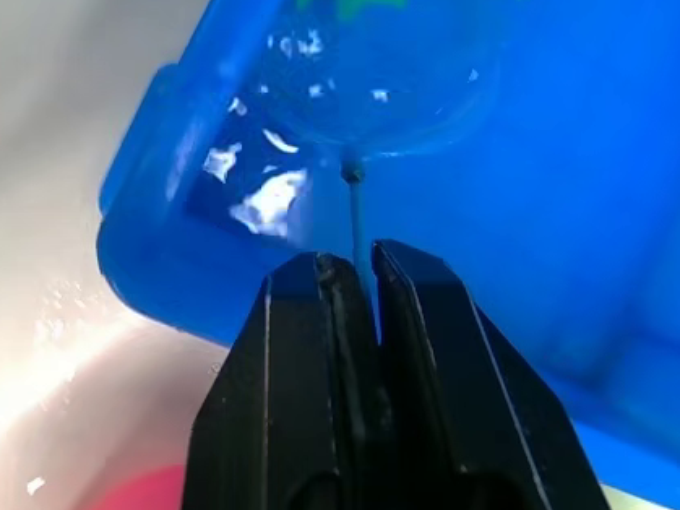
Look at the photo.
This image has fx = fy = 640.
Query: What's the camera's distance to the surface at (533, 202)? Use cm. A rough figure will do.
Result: 21 cm
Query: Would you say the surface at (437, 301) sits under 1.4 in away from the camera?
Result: no
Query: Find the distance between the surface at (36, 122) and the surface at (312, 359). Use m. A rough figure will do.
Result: 0.14 m
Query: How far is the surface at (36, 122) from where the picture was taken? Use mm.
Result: 171 mm
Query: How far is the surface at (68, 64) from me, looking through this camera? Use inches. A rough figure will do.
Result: 7 in
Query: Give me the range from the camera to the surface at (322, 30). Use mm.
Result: 173 mm
